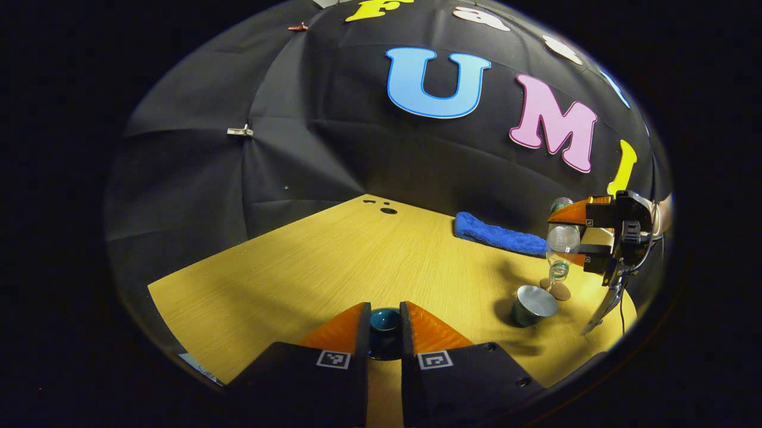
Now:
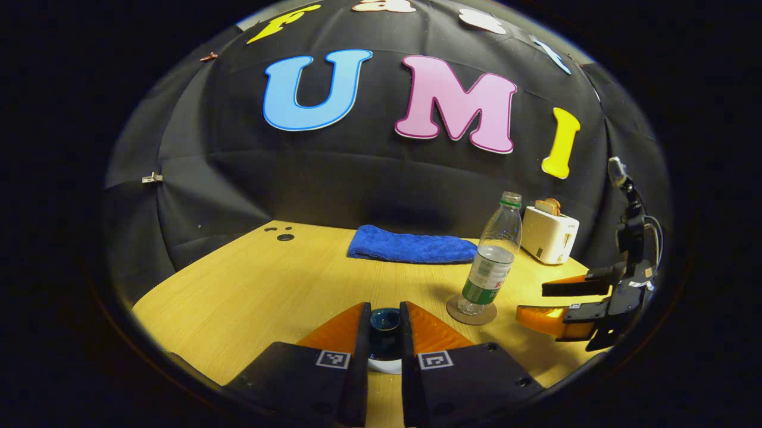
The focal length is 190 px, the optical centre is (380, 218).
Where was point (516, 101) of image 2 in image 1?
[596, 129]
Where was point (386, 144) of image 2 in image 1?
[499, 145]
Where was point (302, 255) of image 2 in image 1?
[414, 229]
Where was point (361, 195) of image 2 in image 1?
[468, 185]
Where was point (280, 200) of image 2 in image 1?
[386, 175]
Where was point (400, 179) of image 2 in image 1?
[505, 177]
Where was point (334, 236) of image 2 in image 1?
[434, 217]
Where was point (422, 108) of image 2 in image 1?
[531, 121]
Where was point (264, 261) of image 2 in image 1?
[380, 229]
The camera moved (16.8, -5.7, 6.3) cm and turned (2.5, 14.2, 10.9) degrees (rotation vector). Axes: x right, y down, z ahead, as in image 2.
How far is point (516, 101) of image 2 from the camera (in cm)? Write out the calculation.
In image 1: (596, 129)
Lens distortion: too large to triangulate
Depth by eye ≈ 35.5 cm
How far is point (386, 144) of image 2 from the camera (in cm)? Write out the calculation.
In image 1: (499, 145)
Lens distortion: too large to triangulate
Depth by eye ≈ 46.9 cm
